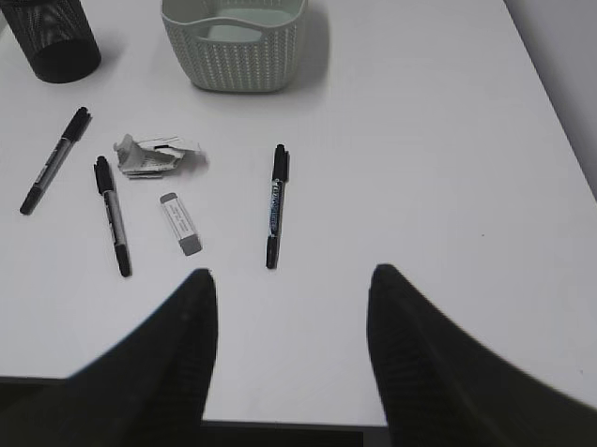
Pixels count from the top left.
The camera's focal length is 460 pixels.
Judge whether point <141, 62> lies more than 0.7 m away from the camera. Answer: Nope.
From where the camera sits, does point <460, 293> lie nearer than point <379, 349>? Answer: Nope.
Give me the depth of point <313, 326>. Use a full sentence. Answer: Point <313, 326> lies at roughly 0.352 m from the camera.
